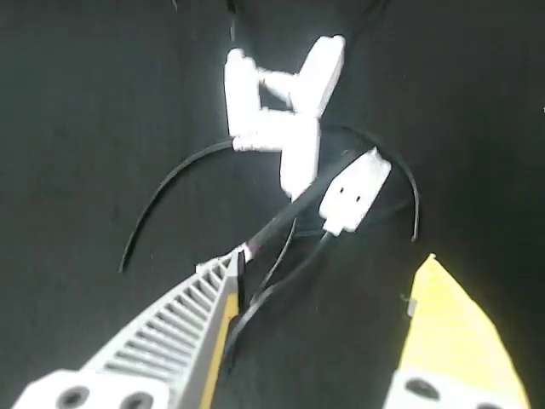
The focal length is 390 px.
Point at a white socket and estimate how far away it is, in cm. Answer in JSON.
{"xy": [354, 192], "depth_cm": 25.2}
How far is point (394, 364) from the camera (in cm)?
25.5
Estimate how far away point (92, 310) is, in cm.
27.5
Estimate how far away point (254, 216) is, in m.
0.275
